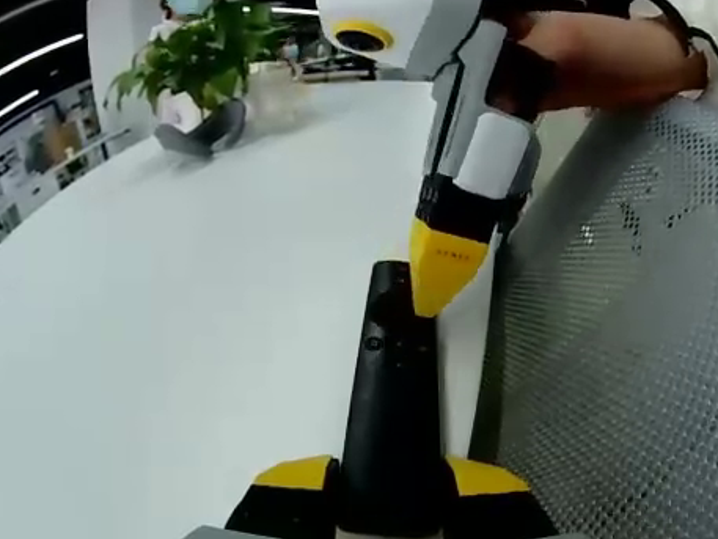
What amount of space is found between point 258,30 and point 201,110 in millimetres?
194

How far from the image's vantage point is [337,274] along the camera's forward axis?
0.225 meters

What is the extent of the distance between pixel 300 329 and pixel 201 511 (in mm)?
114

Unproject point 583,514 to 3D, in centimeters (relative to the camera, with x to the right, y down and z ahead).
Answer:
(8.0, 9.0, 7.5)

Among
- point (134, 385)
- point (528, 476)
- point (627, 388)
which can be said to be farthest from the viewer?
point (134, 385)

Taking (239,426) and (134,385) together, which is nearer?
(239,426)

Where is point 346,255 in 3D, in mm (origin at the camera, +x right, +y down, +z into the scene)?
(-9, -10, 241)

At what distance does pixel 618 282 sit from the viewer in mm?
113

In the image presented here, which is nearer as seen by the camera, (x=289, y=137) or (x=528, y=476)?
(x=528, y=476)

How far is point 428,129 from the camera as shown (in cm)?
52.7

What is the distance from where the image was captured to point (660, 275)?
90 mm

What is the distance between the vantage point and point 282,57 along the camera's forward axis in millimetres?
581

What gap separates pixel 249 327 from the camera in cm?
19.1

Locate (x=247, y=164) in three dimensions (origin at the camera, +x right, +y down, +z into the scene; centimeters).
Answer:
(-16.4, -15.3, 44.8)

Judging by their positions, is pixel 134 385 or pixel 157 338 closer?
pixel 134 385

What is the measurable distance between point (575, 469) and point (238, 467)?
0.470ft

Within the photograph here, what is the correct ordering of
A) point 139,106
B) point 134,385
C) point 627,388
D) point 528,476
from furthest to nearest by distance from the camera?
1. point 139,106
2. point 134,385
3. point 528,476
4. point 627,388

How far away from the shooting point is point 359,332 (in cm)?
18.1

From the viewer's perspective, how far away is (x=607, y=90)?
4.22 inches

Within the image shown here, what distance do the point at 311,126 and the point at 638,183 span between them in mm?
581

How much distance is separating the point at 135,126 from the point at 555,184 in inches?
128.87

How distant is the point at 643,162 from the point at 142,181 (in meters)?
0.658

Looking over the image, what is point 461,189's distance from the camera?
0.119 m
